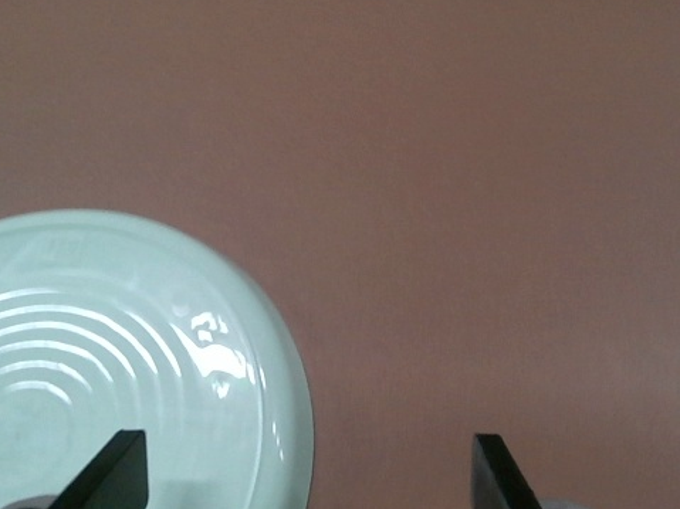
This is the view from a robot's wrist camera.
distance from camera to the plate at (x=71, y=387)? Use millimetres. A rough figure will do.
182 millimetres
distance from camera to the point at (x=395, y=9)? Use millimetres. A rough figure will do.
290 millimetres
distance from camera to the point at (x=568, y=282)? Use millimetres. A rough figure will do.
220 millimetres
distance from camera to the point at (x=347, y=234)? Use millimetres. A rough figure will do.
227 millimetres
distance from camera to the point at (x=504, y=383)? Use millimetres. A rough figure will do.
201 millimetres
